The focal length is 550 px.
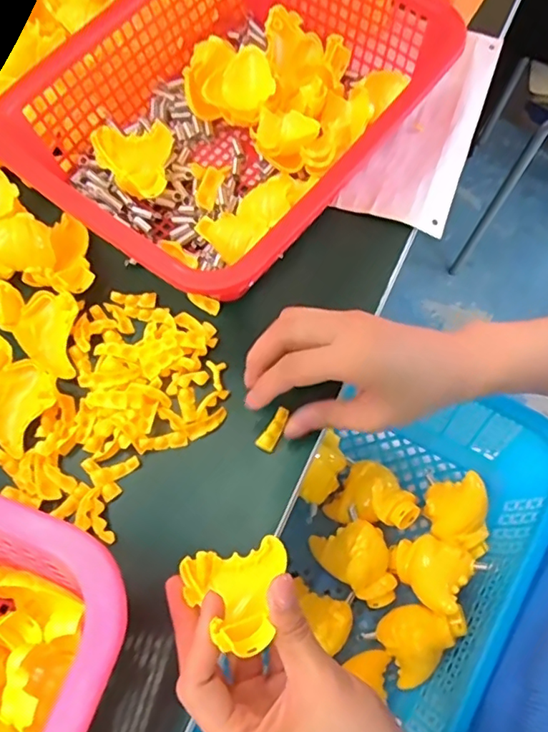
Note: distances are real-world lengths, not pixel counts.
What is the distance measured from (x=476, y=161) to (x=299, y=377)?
1292 millimetres

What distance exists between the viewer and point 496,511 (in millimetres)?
443

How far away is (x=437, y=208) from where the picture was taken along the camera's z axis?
0.431 m

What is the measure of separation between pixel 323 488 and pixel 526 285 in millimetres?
1052

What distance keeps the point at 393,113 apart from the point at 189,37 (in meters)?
0.172

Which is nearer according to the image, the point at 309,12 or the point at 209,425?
the point at 209,425

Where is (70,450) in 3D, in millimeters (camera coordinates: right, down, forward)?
(-131, 57, 368)

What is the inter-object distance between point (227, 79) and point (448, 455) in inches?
13.60

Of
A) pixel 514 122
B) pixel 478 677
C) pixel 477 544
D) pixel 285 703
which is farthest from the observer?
pixel 514 122

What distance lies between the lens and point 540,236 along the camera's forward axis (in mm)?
1317

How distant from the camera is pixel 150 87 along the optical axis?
0.473 m

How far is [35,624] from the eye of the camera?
0.971 ft

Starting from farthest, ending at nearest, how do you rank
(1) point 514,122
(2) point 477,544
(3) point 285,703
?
(1) point 514,122 → (2) point 477,544 → (3) point 285,703

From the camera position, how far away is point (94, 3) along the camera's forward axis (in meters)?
0.472

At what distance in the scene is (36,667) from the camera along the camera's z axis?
269 mm

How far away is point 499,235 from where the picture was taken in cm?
131.3

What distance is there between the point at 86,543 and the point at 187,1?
415mm

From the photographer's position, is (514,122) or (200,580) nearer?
(200,580)

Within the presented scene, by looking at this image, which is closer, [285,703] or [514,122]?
[285,703]

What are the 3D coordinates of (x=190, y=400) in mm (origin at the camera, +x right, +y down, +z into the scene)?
(-54, 25, 373)

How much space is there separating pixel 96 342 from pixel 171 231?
0.334ft

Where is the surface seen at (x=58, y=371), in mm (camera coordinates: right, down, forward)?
(-142, 6, 385)

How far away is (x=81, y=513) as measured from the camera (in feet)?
1.121
